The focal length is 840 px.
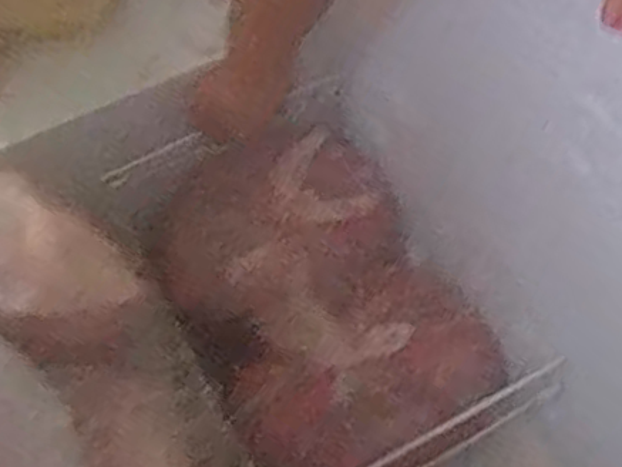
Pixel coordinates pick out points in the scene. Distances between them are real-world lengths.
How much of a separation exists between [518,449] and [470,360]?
0.094 metres

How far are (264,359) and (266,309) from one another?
0.045m

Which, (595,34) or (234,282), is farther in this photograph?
(234,282)

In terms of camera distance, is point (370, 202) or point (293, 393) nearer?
point (293, 393)

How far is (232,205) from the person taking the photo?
0.726 m

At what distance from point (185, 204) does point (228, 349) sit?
0.431 feet

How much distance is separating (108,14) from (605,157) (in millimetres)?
440

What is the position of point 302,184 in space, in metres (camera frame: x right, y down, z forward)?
(-0.007, -0.042, 0.739)

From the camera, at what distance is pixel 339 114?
0.752m

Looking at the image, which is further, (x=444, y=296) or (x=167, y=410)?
(x=444, y=296)

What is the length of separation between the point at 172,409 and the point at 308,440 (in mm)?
105

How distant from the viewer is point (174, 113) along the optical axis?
2.325 ft

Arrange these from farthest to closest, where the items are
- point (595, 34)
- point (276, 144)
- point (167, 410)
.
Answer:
point (276, 144) > point (167, 410) > point (595, 34)

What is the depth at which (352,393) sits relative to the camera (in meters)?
0.647

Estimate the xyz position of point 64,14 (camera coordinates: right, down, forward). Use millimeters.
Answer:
(-197, -174, 689)

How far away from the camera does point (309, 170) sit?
2.440ft

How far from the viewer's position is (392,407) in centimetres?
64.8

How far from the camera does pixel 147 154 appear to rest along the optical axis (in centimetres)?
70.2

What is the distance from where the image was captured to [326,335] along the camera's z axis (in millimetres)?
689

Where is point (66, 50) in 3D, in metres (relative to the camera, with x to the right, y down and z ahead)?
(-0.201, -0.150, 0.707)

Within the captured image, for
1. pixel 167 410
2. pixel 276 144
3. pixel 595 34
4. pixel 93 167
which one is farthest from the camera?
pixel 276 144

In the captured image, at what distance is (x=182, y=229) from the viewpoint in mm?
707

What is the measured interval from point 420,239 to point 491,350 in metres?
0.114
